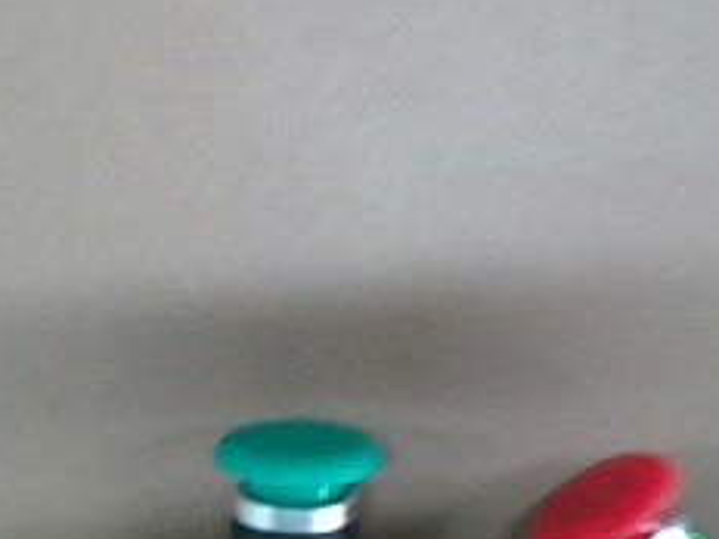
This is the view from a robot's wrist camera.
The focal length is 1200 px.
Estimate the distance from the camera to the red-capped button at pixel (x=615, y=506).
Looks like 26.8 cm.
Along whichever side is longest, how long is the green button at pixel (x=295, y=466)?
Somewhere around 3.7 cm.
